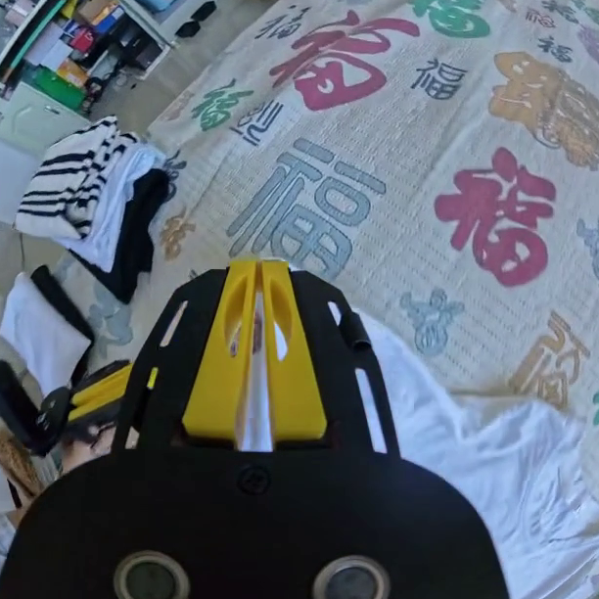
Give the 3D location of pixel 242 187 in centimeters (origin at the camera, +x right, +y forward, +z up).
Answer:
(-6.3, 29.2, 12.7)

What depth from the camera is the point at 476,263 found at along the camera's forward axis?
21.6cm

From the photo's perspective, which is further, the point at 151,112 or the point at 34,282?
the point at 151,112

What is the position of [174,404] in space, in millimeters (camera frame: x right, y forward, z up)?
(-30, 63, -27)

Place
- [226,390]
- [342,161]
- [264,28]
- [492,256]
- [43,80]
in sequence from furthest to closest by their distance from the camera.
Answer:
1. [43,80]
2. [264,28]
3. [342,161]
4. [492,256]
5. [226,390]

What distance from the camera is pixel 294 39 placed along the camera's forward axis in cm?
30.7

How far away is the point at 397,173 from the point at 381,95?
106 mm

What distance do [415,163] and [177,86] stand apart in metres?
1.41

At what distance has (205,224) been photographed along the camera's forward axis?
305 mm

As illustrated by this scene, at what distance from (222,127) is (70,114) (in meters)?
1.72

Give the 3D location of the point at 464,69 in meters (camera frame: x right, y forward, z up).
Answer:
(0.209, 0.223, 0.256)

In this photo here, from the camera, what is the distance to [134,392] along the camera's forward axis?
0.06 m

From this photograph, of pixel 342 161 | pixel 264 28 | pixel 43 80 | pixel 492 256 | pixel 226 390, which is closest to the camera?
pixel 226 390

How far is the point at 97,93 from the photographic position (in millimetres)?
1315

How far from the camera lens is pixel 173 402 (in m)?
0.06

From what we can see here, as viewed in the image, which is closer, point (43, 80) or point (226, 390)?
point (226, 390)

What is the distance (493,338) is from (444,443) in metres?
0.10

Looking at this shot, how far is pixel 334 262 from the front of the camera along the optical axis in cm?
25.7

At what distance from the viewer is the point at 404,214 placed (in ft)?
0.78

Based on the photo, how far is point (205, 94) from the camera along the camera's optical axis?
35.6 cm

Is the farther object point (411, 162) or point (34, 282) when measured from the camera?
point (34, 282)

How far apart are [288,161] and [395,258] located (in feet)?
0.51

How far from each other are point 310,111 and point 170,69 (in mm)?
1510
